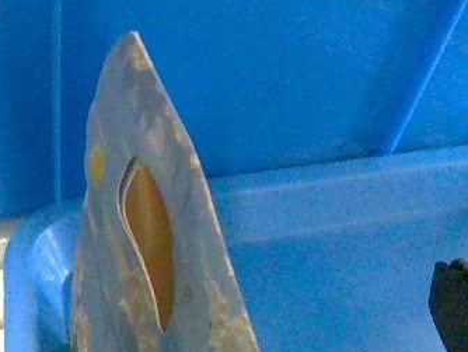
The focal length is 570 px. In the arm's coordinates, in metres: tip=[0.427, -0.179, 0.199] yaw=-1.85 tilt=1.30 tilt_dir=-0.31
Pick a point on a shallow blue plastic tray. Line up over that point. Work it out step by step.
Shallow blue plastic tray: at (335, 244)
Going straight down, the gripper lands at: (208, 285)
Gap right in the image: about 0.102 m
Gap up in the image: about 0.125 m
Image right, in the arm's axes = (cos(yaw), sin(yaw)) = (cos(-1.85), sin(-1.85)) = (-0.276, -0.961)
Image up, in the arm's axes = (-sin(yaw), cos(yaw)) = (0.961, -0.276)
Move = gap right * image right + gap up * image up = 0.102 * (-0.276, -0.961) + 0.125 * (0.961, -0.276) = (0.092, -0.133) m
Goal = tip + move = (0.427, -0.179) + (0.092, -0.133) = (0.519, -0.312) m
Distance to move = sqrt(0.092^2 + (-0.133)^2) = 0.162 m
Lined up to begin with (within 0.02 m)? 0.162 >= 0.02, so no
